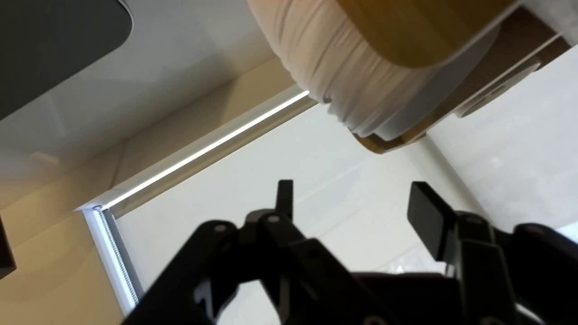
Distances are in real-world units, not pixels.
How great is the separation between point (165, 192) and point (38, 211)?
31.3 cm

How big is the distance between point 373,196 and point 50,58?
747 mm

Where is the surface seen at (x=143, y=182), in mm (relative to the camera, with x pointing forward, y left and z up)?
(912, 404, -52)

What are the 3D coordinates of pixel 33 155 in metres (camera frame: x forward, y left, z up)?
(0.747, 0.579, 0.017)

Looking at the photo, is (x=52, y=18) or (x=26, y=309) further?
(x=26, y=309)

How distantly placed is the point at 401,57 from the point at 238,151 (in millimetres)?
856

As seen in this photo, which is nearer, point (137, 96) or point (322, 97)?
point (322, 97)

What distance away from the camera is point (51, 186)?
868 millimetres

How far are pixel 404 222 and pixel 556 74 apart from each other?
577 millimetres

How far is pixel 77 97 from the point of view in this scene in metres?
0.659

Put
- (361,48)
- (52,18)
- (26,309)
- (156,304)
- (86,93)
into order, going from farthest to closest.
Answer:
(26,309) > (86,93) > (52,18) > (361,48) > (156,304)

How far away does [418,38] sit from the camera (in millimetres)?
111

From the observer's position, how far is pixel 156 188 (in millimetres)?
926

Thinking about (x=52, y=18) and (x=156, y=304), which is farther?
(x=52, y=18)

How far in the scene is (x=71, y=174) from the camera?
0.869 m

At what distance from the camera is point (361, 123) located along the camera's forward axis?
0.158m

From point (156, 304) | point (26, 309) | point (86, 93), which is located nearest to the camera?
point (156, 304)

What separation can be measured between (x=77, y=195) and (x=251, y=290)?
20.10 inches

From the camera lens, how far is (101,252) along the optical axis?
0.831 m

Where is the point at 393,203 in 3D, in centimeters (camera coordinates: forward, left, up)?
(87.5, -27.0, -10.5)

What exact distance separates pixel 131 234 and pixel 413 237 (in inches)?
30.21

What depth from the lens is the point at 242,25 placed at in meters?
0.722

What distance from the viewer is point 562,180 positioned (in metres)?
0.847
